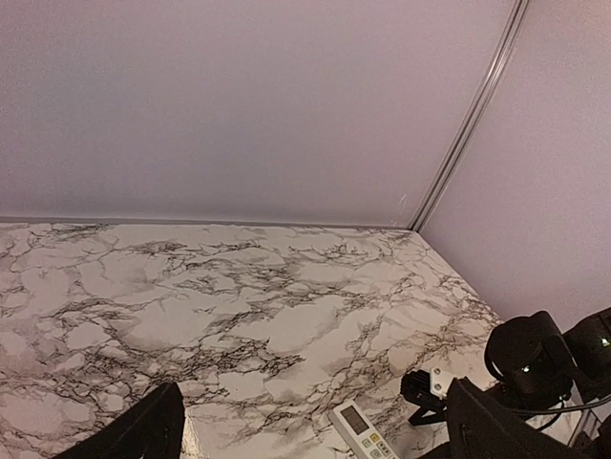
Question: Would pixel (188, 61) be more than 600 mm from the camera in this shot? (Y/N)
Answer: N

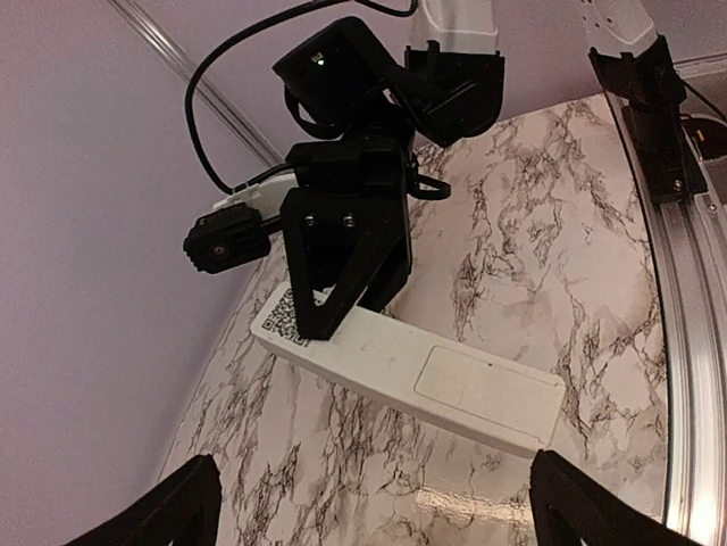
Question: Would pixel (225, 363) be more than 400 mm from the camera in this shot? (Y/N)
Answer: Y

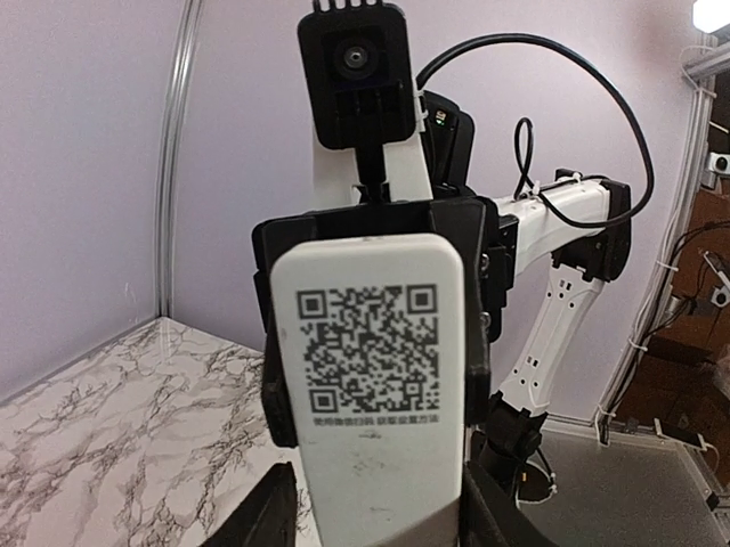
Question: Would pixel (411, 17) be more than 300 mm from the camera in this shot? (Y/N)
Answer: Y

